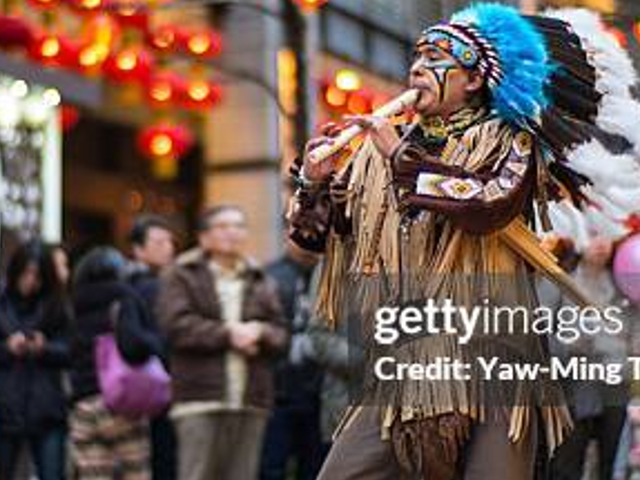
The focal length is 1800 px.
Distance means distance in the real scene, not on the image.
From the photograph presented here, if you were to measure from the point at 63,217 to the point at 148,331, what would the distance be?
1692 cm

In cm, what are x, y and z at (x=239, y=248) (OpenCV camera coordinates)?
(-42, 5, 932)

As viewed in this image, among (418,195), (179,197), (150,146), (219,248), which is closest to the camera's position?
(418,195)

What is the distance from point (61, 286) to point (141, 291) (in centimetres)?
48

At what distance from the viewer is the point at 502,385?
4.84 metres

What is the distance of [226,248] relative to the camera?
918 centimetres

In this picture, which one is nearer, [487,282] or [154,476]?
[487,282]

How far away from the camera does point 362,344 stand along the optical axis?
16.6ft

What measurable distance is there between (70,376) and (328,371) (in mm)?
1389

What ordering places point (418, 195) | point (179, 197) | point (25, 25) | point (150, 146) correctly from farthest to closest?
point (179, 197)
point (150, 146)
point (25, 25)
point (418, 195)

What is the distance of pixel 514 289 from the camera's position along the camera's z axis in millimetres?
4927

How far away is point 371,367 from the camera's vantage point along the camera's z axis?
16.2 feet

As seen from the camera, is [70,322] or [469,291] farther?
[70,322]

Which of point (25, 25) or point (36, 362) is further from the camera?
point (25, 25)

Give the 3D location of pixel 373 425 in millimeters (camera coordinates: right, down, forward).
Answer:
(142, 494, 4851)

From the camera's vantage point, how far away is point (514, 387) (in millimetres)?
4848

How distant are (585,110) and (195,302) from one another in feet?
13.7

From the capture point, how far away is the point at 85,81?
15.0 metres

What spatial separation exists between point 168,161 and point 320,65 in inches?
103

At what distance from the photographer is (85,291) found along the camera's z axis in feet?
31.2

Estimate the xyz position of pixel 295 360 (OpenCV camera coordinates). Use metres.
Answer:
(-0.13, 0.64, 9.61)

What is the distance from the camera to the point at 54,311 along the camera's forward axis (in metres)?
9.81

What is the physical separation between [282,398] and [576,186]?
477 centimetres
